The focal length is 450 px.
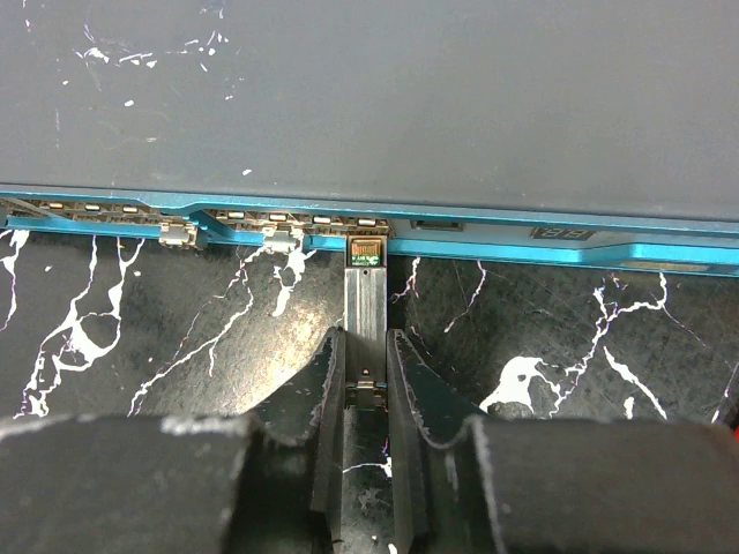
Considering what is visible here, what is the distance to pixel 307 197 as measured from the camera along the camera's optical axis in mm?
123

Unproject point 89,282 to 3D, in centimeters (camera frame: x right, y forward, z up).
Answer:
(-11.1, 17.5, 0.0)

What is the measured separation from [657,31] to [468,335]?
100 mm

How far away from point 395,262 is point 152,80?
3.75 inches

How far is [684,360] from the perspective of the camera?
142 mm

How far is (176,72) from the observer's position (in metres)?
0.135

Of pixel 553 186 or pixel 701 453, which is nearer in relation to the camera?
pixel 701 453

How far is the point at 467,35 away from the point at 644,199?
64 millimetres

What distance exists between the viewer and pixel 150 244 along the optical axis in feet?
0.572

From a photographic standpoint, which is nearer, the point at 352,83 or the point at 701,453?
the point at 701,453

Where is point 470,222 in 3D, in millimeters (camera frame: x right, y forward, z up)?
(25, 119, 16)

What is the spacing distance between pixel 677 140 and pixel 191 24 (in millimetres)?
141

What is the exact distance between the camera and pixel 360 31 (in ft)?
0.420

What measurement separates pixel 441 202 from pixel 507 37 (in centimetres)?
5.0

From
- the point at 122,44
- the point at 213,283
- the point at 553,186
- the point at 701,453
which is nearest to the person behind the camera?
the point at 701,453

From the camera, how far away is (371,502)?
14.8 centimetres

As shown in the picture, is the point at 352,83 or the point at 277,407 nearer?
the point at 277,407

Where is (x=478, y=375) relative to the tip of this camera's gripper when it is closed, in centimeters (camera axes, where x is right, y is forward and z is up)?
(3.6, 0.1, -1.2)

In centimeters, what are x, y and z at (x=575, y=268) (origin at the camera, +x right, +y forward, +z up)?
(6.8, 15.1, 0.5)

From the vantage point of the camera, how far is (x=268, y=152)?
0.413 feet

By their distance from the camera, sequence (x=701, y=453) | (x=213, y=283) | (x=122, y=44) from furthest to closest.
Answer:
(x=213, y=283)
(x=122, y=44)
(x=701, y=453)

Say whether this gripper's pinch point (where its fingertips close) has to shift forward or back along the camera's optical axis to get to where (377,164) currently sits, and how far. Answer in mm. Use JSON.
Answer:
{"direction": "back", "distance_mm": 28}

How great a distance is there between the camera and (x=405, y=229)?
0.460ft

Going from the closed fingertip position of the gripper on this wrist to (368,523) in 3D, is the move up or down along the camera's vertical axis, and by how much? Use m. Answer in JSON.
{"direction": "down", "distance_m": 0.060}

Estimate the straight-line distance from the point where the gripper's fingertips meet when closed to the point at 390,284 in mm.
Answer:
22

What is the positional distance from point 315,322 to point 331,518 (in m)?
0.088

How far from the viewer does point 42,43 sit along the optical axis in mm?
143
